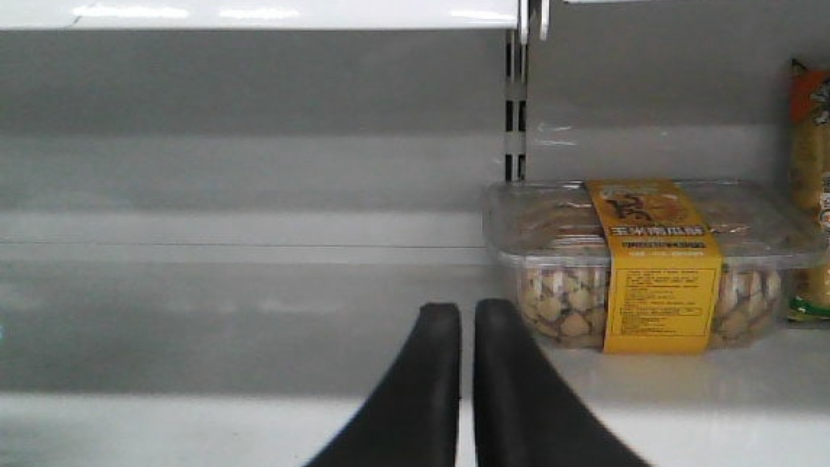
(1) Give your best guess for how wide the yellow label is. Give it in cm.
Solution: 7.2cm
